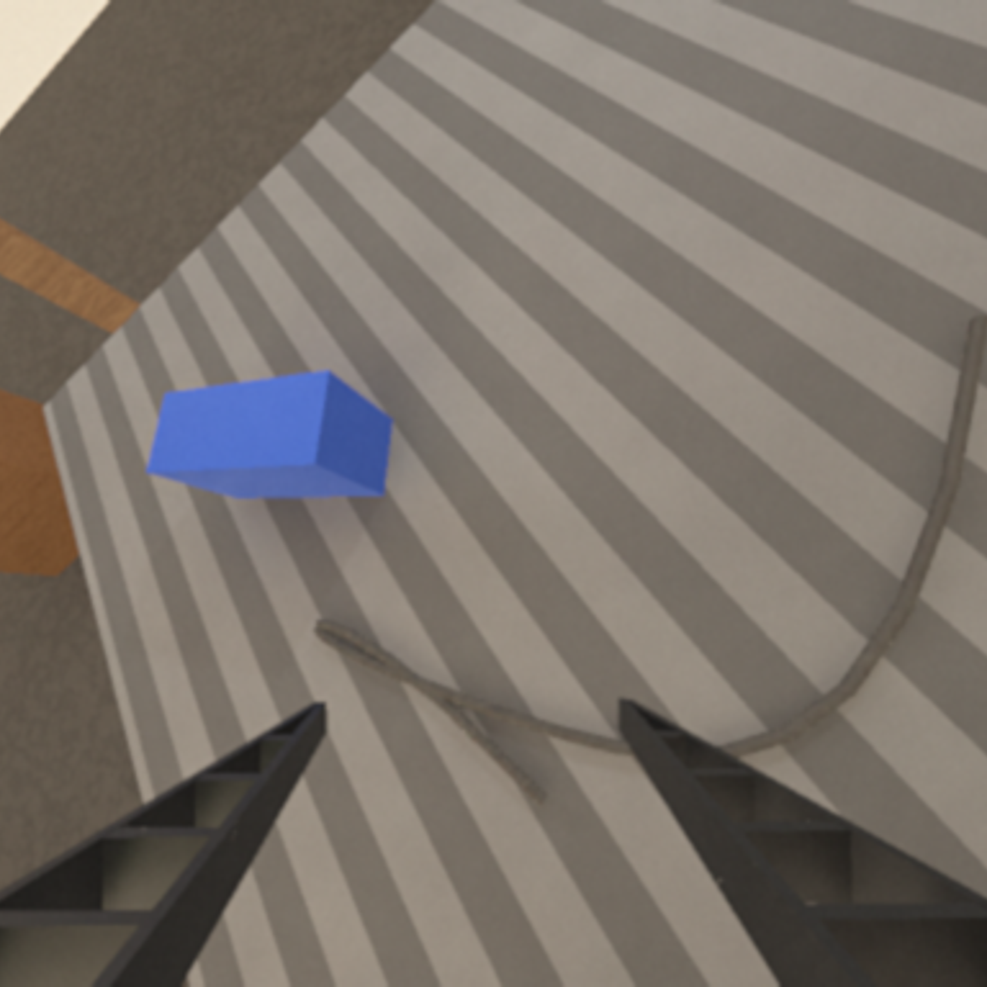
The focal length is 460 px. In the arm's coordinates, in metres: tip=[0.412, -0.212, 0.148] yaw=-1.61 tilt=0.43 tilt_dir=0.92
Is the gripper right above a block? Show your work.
Block: pixel (273, 438)
Going straight down, the gripper lands at: (536, 678)
Offset right in the picture ≈ -0.108 m
Offset up in the picture ≈ 0.111 m
Picture right, in the arm's axes = (cos(yaw), sin(yaw)) = (cos(-1.61), sin(-1.61)) = (-0.039, -0.999)
Picture up, in the arm's axes = (-sin(yaw), cos(yaw)) = (0.999, -0.039)
Move = offset right × picture right + offset up × picture up = -0.108 × (-0.039, -0.999) + 0.111 × (0.999, -0.039) = (0.115, 0.104) m
Target = tip + move = (0.412, -0.212) + (0.115, 0.104) = (0.527, -0.108) m
Distance to move = √(0.115² + 0.104²) = 0.155 m
Lined up (within 0.02 m)? 0.155 ≥ 0.02, so no
